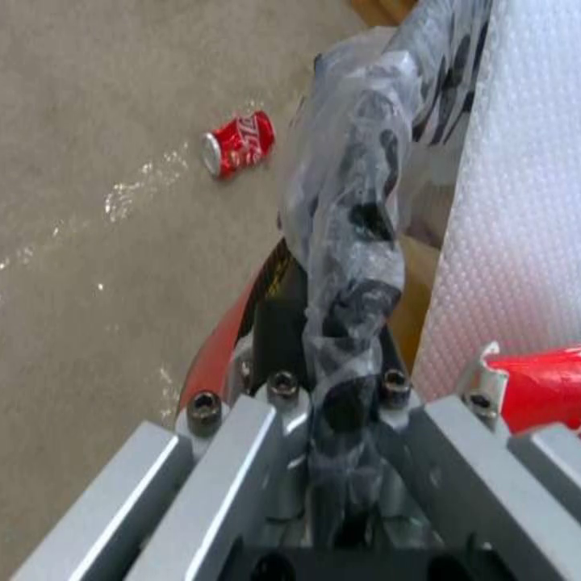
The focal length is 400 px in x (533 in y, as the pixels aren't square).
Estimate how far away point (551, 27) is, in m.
0.107
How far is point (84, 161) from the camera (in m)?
0.564
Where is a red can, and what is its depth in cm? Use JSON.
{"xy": [238, 143], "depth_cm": 65.3}
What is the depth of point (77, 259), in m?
0.507
